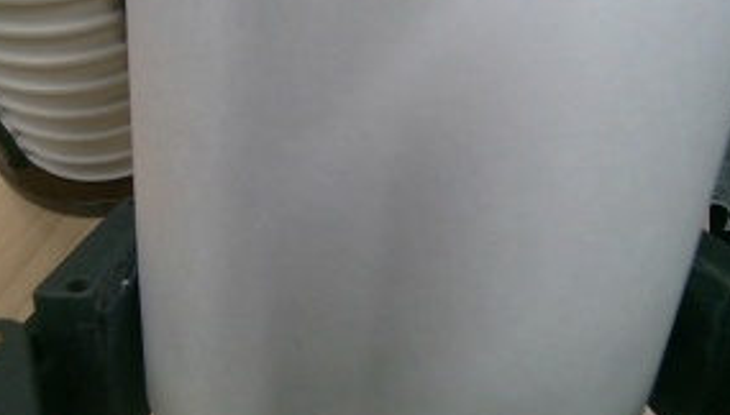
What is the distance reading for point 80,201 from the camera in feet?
0.708

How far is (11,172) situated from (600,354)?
0.765 feet

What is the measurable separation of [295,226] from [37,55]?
0.155 meters

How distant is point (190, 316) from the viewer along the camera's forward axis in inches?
2.40

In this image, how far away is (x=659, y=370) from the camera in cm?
8.0

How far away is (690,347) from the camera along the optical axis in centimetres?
7.5

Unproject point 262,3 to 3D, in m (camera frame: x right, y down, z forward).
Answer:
(-0.009, -0.017, 0.046)

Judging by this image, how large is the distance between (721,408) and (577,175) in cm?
4.4

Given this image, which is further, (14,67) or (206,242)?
(14,67)

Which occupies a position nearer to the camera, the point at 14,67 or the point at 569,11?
the point at 569,11

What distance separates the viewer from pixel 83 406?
0.068m

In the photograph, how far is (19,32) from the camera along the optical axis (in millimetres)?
155

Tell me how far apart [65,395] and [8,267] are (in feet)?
0.563

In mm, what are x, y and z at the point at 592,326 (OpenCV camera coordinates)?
(23, 12, 59)

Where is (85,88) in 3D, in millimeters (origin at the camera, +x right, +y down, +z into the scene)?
(-94, -40, 178)

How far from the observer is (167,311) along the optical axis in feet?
0.207

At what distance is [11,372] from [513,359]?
0.172 feet

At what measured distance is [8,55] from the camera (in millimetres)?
164

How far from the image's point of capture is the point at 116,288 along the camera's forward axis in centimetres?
6.9

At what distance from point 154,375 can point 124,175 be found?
171 mm
